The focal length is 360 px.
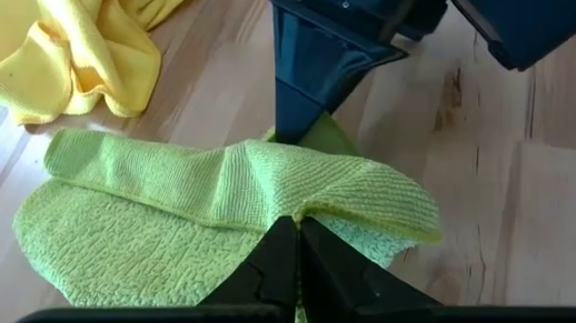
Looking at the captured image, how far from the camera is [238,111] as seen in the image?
0.874 ft

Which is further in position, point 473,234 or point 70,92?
point 70,92

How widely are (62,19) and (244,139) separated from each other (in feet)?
0.609

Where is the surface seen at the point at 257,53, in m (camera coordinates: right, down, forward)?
(-0.025, -0.085, 0.287)

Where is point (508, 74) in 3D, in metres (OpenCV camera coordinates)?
(0.140, -0.055, 0.236)

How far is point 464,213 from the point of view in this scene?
8.08 inches

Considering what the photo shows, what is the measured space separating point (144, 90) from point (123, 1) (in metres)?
0.086

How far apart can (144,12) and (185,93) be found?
0.319 feet

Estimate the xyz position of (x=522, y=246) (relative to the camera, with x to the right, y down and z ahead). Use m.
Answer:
(0.122, 0.045, 0.192)

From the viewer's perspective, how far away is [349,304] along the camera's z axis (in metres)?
0.060

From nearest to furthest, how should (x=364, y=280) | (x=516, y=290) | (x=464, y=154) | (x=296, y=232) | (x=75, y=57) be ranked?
(x=364, y=280), (x=296, y=232), (x=516, y=290), (x=464, y=154), (x=75, y=57)

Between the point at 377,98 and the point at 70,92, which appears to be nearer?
the point at 377,98

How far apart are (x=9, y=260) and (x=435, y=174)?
0.302m

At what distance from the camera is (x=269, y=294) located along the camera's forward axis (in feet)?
0.197

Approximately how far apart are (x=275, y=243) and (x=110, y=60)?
269 millimetres

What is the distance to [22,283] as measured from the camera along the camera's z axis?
0.241m

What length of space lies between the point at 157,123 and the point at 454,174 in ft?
0.697

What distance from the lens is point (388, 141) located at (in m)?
0.233

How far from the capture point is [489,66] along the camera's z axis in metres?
0.242

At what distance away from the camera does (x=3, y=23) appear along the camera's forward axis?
30.3 cm

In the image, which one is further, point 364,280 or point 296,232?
point 296,232

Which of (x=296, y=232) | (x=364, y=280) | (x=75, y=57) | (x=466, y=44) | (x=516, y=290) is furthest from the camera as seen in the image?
(x=75, y=57)

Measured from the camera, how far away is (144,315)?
0.108 feet
